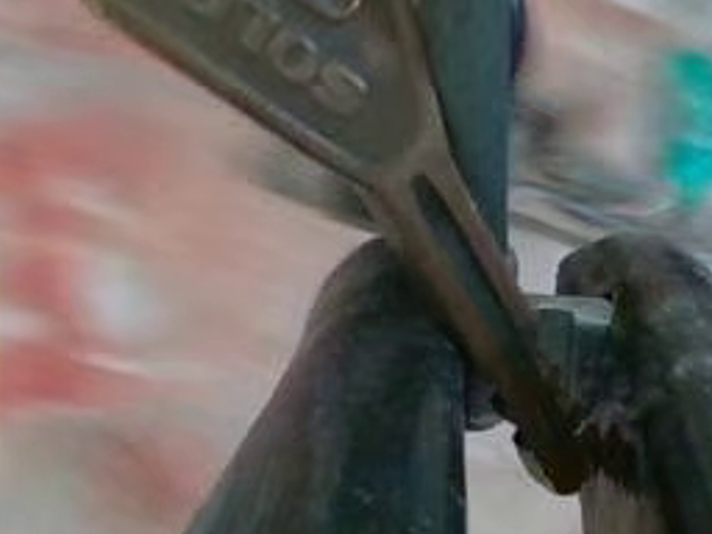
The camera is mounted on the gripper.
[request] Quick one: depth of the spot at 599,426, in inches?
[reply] 3.1 inches
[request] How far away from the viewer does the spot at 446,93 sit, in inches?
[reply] 3.2 inches
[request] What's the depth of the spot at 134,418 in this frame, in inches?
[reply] 13.6 inches
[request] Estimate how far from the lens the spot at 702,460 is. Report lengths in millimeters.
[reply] 65 millimeters
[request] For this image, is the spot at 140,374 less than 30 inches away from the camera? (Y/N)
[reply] Y
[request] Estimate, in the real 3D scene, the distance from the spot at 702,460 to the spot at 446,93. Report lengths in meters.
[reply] 0.032 meters
